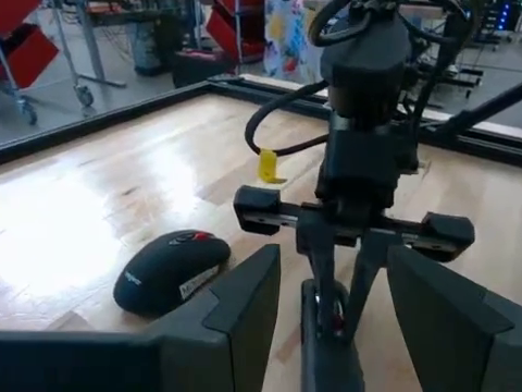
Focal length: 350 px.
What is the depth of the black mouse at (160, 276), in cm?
28.2
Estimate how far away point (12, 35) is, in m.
2.534
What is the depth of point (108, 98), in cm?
291.4
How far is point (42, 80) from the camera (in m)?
2.888
